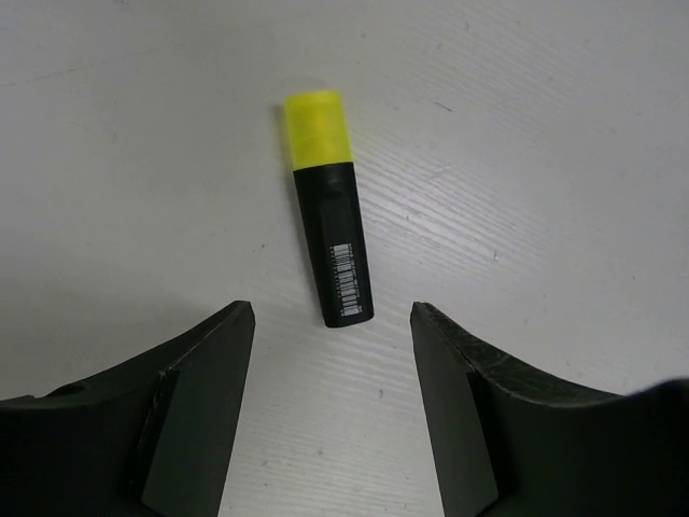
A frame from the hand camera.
Depth reading at the surface at (243, 353)? 13.7 cm
How much distance separates the camera from the yellow highlighter at (328, 221)? 18.5 cm
the surface at (596, 136) further from lens than the surface at (385, 18)
Yes or no? yes
The surface at (596, 101): how much farther than the surface at (131, 77)? 6.3 cm
Camera-to-surface at (457, 288) range? 21.9 cm
Let me know the depth of the surface at (43, 282). 16.9 cm
Distance from the surface at (243, 353) to the surface at (43, 282)? 9.8 cm
